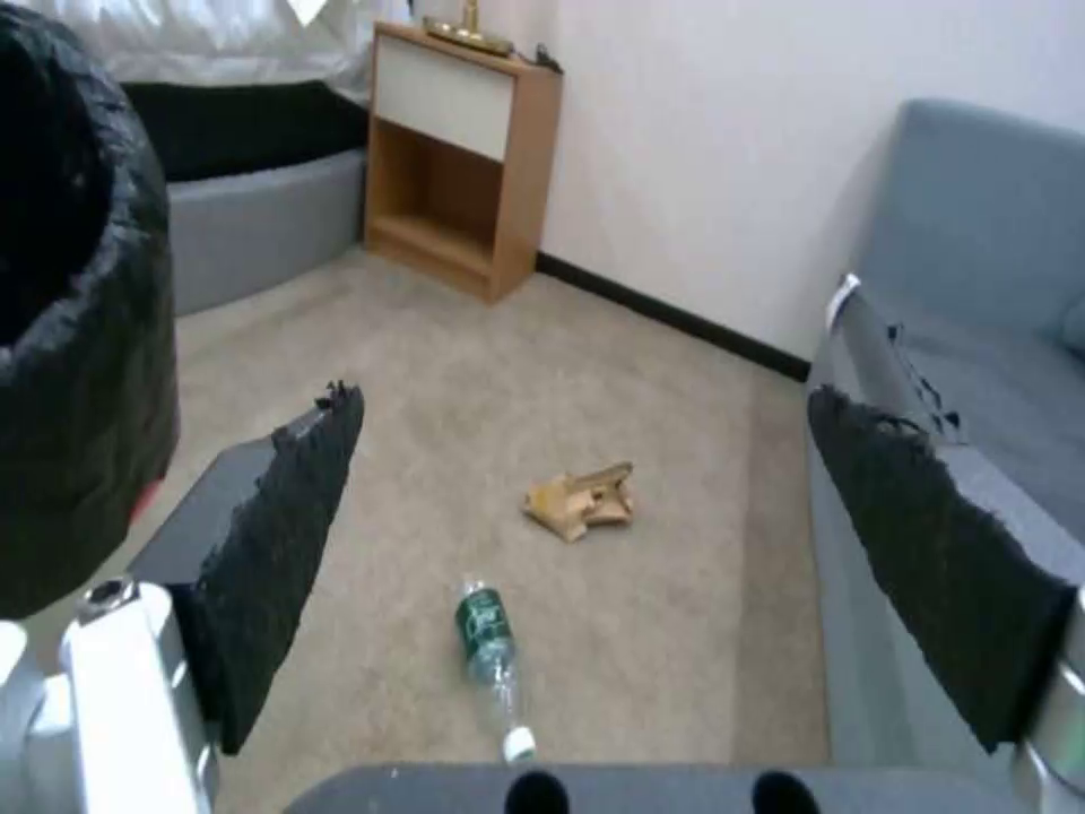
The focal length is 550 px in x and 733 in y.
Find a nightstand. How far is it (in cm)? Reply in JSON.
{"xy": [459, 169], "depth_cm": 167.0}
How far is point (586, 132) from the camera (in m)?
1.563
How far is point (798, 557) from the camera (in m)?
0.953
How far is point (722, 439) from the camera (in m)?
1.200
